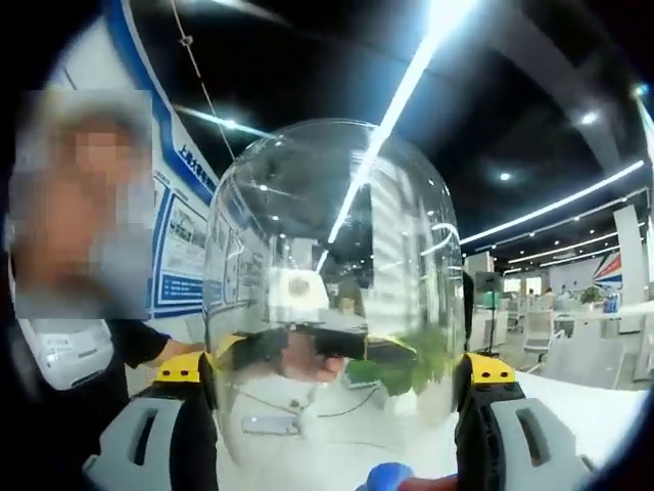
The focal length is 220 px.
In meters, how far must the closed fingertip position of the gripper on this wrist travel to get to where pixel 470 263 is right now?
4.887

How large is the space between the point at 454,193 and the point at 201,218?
11.982ft

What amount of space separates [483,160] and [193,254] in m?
3.833

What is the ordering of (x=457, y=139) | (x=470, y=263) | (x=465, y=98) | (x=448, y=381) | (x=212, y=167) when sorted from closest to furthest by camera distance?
(x=448, y=381)
(x=465, y=98)
(x=457, y=139)
(x=212, y=167)
(x=470, y=263)

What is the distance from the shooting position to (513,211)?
2875mm

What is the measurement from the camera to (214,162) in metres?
2.394

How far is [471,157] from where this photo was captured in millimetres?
2188

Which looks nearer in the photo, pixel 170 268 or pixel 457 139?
pixel 170 268

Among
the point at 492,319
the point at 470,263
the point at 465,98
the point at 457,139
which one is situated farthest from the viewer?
the point at 470,263

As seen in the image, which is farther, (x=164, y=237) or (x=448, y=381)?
(x=164, y=237)

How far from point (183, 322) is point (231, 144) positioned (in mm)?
2281

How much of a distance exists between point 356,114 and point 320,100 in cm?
39.7

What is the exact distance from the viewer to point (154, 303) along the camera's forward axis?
1.397 m

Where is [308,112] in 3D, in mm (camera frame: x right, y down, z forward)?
(-291, -1475, 1939)

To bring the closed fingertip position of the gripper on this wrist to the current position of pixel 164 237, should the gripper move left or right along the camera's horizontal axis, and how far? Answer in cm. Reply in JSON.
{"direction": "left", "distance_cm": 160.4}

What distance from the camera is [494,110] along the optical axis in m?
1.434

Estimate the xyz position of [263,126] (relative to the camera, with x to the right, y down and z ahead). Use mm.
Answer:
(-851, -1469, 2139)

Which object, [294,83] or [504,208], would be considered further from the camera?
[504,208]

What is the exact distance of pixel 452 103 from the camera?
1.559 meters

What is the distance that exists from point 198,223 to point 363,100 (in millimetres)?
2300

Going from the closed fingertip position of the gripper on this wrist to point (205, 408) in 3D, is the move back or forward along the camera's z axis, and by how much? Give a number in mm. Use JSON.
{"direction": "back", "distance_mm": 72}

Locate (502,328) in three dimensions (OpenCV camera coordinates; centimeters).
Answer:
(316.2, 147.1, 301.3)

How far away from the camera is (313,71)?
56.34 inches

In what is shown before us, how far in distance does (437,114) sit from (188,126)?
259.4cm

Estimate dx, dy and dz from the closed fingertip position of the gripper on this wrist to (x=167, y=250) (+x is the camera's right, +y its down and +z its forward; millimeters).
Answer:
(-1626, -67, 1487)

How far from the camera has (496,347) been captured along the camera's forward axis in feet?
9.322

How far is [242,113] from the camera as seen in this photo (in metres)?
1.894
